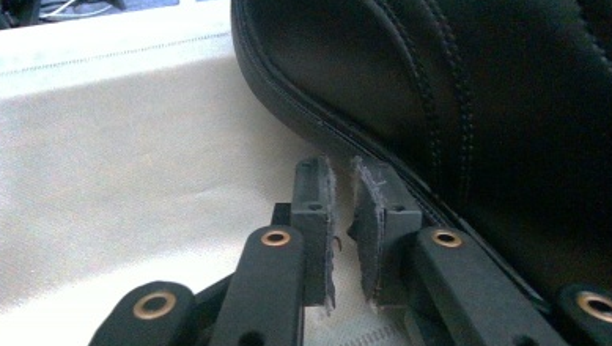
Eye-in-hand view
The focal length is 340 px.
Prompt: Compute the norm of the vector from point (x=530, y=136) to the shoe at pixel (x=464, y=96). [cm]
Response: 1.9 cm.

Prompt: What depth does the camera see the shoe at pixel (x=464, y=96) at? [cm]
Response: 8.9 cm.

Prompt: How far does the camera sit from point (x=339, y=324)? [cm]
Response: 12.6 cm.

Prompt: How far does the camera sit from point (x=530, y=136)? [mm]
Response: 86 mm.

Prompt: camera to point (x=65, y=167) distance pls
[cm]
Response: 17.5 cm.

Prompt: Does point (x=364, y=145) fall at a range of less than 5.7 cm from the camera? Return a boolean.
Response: False

